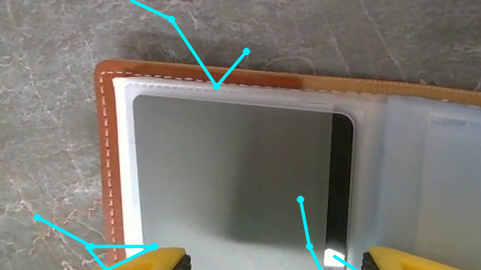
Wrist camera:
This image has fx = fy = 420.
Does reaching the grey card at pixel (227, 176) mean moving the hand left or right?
left
